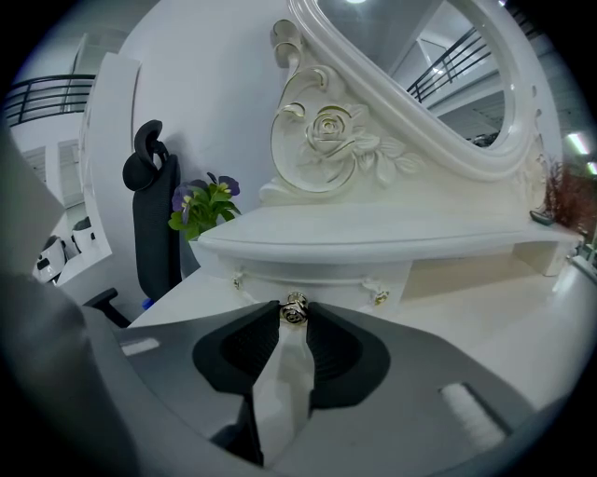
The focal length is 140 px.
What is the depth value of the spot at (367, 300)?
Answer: 0.110 m.
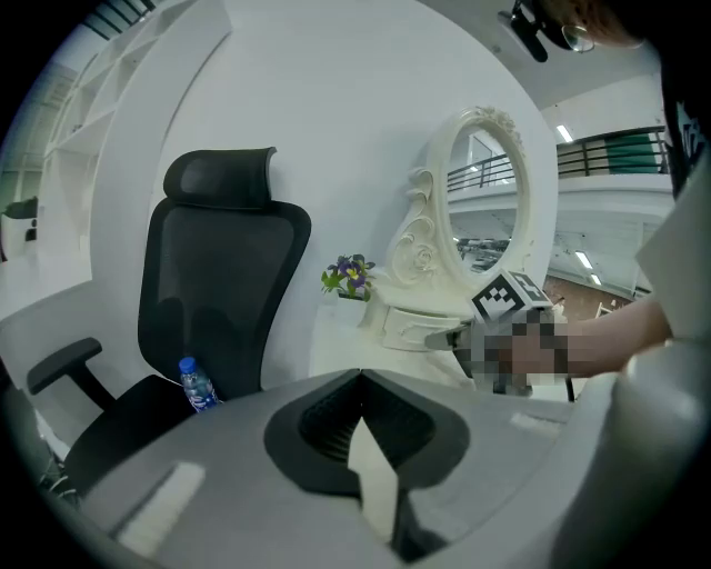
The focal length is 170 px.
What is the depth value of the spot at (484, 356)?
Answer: 0.168 m.
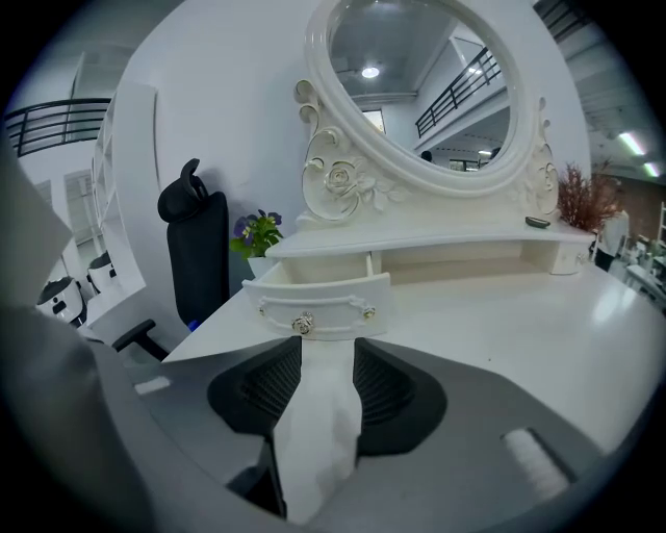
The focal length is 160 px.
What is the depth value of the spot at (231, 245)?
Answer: 0.306 m.
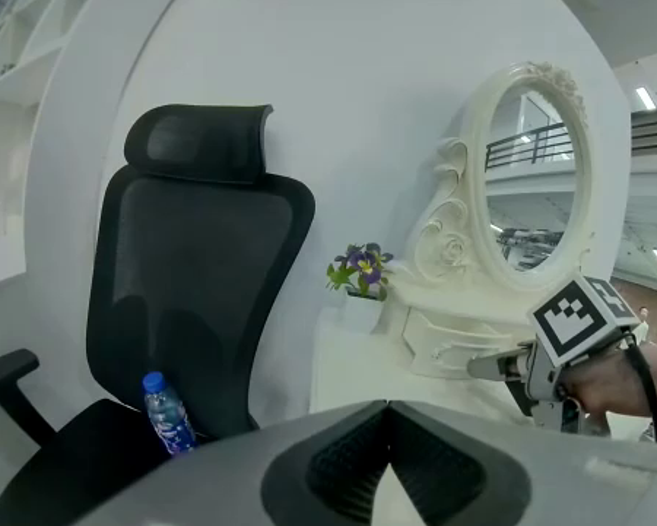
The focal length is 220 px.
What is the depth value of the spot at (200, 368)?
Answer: 0.375 m.
